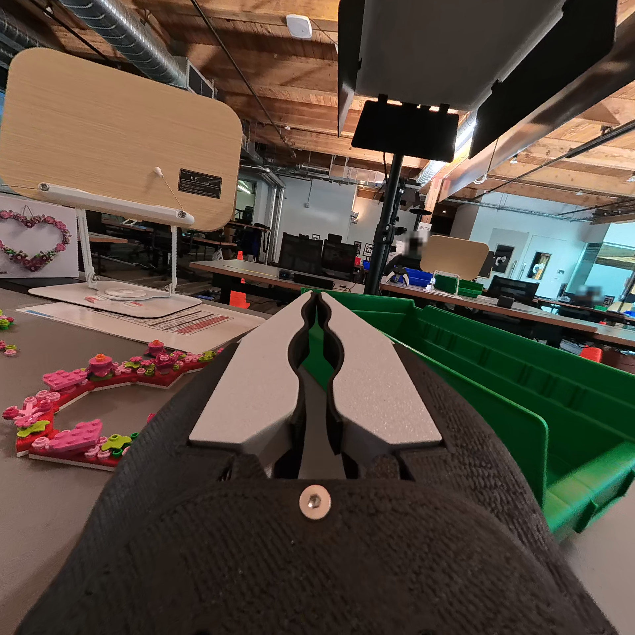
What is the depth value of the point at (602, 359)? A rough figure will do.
About 142 inches from the camera.
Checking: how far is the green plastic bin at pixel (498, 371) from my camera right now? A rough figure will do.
About 13 inches from the camera.
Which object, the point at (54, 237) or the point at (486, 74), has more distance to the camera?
The more distant is the point at (54, 237).
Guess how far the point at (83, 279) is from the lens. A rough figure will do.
Roughly 22 inches from the viewpoint.
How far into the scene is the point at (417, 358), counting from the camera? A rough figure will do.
The point at (417, 358) sits about 4 inches away.
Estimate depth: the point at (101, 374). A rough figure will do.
Depth: 9 inches.
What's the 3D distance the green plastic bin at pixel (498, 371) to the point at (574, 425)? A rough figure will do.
Around 3 inches.
